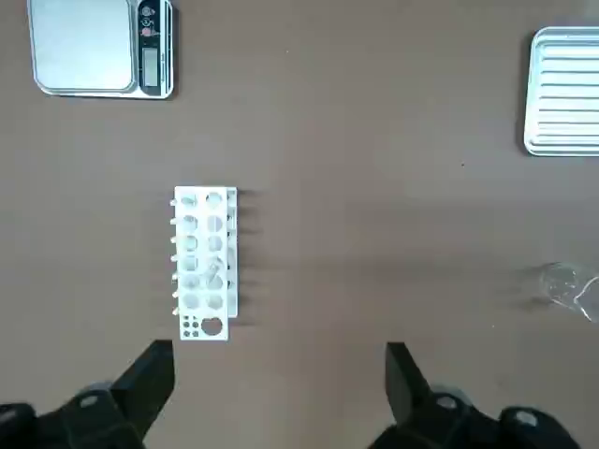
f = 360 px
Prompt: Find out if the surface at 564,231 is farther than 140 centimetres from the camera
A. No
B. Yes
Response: A

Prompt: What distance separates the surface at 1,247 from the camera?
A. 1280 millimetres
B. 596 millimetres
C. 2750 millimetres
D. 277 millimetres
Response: B

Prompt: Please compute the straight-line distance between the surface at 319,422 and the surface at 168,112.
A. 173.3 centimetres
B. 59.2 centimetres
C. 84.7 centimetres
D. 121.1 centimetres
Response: B

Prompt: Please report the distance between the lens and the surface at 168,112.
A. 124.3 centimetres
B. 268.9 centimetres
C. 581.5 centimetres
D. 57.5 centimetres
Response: D

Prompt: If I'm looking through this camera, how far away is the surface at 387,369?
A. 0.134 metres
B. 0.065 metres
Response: A

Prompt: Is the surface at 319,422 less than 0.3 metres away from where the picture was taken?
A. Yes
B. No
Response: B

